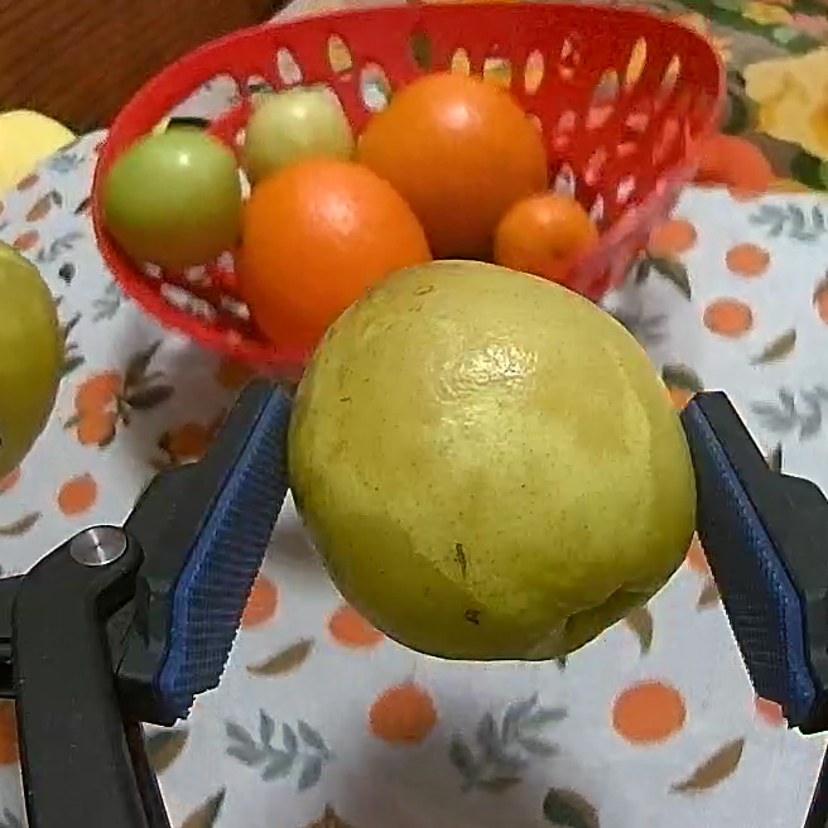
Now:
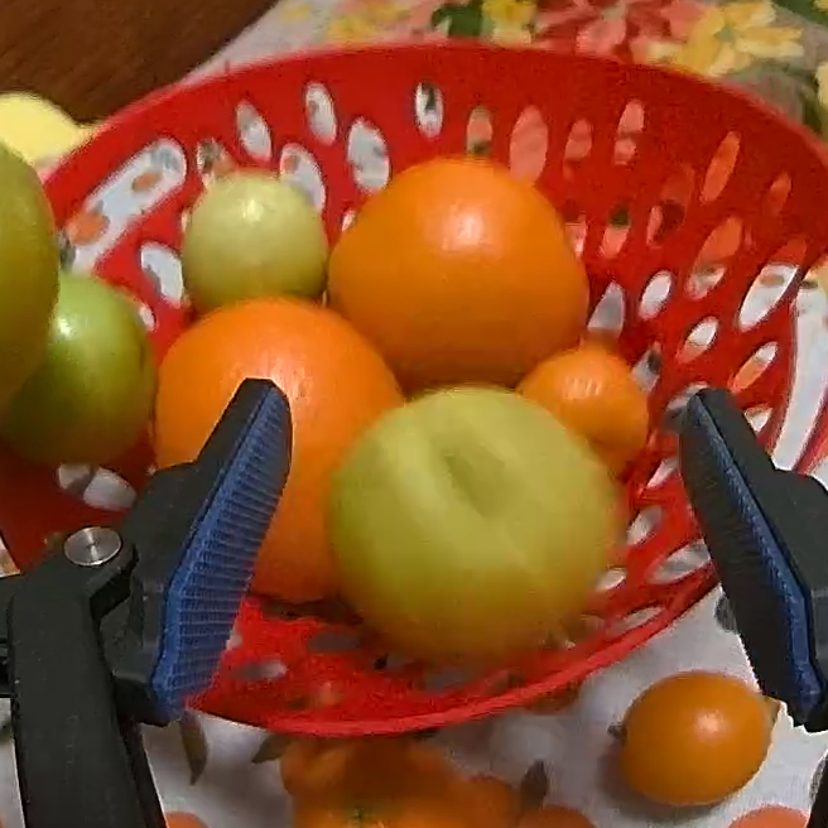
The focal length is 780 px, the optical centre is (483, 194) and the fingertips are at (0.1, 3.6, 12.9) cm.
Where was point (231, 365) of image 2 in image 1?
[299, 205]
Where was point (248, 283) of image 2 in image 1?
[302, 154]
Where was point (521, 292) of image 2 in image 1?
[502, 154]
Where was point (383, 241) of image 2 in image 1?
[398, 125]
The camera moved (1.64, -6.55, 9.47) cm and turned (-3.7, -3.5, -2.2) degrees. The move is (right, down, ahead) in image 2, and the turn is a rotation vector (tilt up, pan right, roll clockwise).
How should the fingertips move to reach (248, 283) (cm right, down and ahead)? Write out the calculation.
Match in image 1: (302, 154)
Lens distortion: small
With the camera's turn undone = (302, 154) rotated by (3.7, 3.5, 2.2) degrees = (353, 98)
Parallax in y = 98 - 283 = -185 px
Pixels from centre = 98 - 194 = -96 px
Depth = (focal length * move down - pixels from centre * move ahead) / parallax = (780 * (-6.55) - (-96) * 9.47) / (-185) = (-5109 - (-909.12)) / (-185) = -4199.88 / (-185) = 22.7 cm
Right of the camera ~ -7.1 cm
Down from the camera ~ 2.7 cm
Offset = (right, down, depth) - fingertips = (-7.1, 2.7, 22.7) - (0.1, 3.6, 12.9) = (-7.2, -0.9, 9.8) cm
Would closing now pinch that exact spot? no
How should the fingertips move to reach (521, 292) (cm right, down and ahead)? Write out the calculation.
Match in image 1: (502, 154)
Lens distortion: small
With the camera's turn undone = (502, 154) rotated by (3.7, 3.5, 2.2) degrees = (553, 105)
Parallax in y = 105 - 292 = -187 px
Pixels from centre = 105 - 194 = -89 px
Depth = (focal length * move down - pixels from centre * move ahead) / parallax = (780 * (-6.55) - (-89) * 9.47) / (-187) = (-5109 - (-842.83)) / (-187) = -4266.17 / (-187) = 22.8 cm
Right of the camera = (x - centre x) * depth / focal length = (521 - 483) * 22.8 / 780 = 1.1 cm
Down from the camera = (y - centre y) * depth / focal length = (292 - 194) * 22.8 / 780 = 2.9 cm
Offset = (right, down, depth) - fingertips = (1.1, 2.9, 22.8) - (0.1, 3.6, 12.9) = (1.0, -0.7, 9.9) cm
Would closing now pinch that exact spot? no
